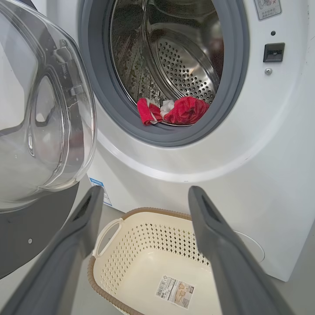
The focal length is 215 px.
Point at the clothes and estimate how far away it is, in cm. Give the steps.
Position in the image: (174, 111)
Edge pixels: (176, 124), (196, 98)
Size in pixels = √((196 - 176)² + (124 - 98)²) = 33 px
True size ≈ 7.3 cm
Distance from the camera = focal length · true size / size in pixels = 215 · 7.3 / 33 = 47.6 cm
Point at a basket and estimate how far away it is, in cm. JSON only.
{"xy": [130, 258], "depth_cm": 57.3}
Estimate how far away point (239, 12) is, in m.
0.26
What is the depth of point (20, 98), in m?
0.25
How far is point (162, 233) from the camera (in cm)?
56.6
